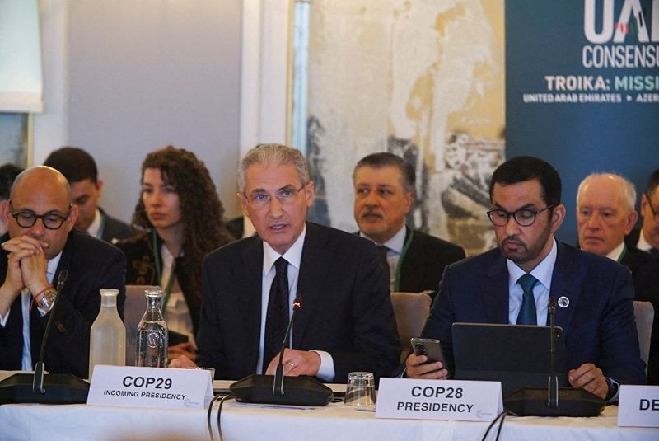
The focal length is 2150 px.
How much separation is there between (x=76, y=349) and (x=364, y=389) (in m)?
1.74

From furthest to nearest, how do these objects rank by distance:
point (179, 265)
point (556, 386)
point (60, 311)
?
point (179, 265), point (60, 311), point (556, 386)

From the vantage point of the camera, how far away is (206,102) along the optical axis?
39.3 ft

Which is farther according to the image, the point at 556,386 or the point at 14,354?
the point at 14,354

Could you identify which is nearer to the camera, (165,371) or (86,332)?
(165,371)

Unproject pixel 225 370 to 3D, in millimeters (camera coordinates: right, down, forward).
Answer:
(-355, 510, 7320)

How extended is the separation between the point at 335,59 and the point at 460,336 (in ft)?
20.7

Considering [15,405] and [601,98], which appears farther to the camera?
[601,98]

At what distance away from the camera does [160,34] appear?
39.5 ft

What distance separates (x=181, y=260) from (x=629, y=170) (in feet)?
8.39

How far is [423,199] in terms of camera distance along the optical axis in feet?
39.0

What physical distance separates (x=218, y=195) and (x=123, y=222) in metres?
0.58

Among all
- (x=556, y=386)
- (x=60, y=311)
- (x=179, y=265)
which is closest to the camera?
(x=556, y=386)

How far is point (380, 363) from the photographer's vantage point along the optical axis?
6975 mm

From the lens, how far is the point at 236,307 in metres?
7.28

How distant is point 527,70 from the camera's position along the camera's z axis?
451 inches

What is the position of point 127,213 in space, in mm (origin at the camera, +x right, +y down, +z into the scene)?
(-1152, -38, 12245)

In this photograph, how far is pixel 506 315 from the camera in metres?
7.06

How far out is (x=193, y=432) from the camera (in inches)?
205

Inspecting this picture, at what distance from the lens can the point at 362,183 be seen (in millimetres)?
10765

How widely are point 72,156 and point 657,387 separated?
6621mm

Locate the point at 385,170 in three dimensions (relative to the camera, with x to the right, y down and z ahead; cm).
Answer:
(28, -25, 1078)

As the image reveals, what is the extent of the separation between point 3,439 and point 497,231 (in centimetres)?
232
